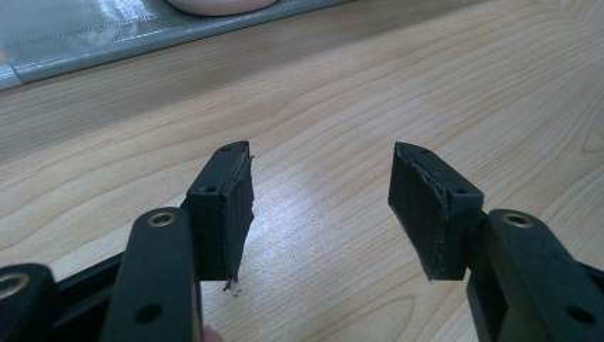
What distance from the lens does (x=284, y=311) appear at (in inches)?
5.13

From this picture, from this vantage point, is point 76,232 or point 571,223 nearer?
point 76,232

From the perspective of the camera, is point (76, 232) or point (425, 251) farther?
point (76, 232)

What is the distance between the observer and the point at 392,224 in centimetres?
16.0

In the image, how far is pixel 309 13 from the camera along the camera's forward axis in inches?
9.44

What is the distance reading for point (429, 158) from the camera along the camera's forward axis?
94 millimetres

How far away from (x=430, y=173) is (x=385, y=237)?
0.078m

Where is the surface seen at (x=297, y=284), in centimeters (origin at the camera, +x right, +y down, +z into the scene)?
(-0.2, 5.1, 13.7)

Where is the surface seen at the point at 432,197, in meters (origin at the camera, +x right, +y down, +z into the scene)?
(0.035, 0.007, 0.082)

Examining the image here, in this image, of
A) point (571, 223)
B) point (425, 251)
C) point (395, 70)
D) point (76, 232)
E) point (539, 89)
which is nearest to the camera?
point (425, 251)

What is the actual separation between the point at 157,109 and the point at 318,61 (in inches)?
4.31

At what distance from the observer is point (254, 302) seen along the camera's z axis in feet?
0.426

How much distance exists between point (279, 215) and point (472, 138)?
14.1 centimetres

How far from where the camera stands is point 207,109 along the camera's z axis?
0.177m

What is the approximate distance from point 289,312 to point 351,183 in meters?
0.073

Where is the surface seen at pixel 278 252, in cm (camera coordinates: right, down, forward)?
(-1.0, 3.8, 14.3)

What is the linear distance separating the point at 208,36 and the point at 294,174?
0.117 meters

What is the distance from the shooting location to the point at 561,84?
253mm

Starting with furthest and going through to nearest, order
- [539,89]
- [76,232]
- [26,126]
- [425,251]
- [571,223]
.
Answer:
[539,89] > [571,223] > [26,126] > [76,232] > [425,251]

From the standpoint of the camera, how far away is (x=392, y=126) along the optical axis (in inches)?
7.70

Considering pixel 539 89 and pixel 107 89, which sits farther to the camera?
pixel 539 89

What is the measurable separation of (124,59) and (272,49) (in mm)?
93

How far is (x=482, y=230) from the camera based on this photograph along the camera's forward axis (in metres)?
0.074
